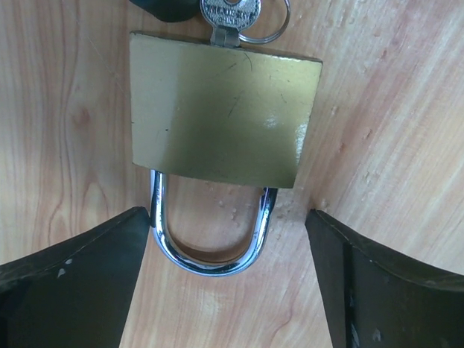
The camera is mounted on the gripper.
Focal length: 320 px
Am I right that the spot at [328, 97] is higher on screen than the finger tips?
Yes.
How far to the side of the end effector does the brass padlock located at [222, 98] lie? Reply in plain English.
Something like 0.1 cm left.
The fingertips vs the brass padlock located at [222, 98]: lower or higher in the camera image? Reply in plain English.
In the camera image, the fingertips appear lower than the brass padlock located at [222, 98].
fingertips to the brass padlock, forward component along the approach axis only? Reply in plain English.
1.3 cm.
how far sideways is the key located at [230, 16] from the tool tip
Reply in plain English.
About 0.2 cm right, I think.
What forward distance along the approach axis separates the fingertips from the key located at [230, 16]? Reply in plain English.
Around 2.9 cm to go.
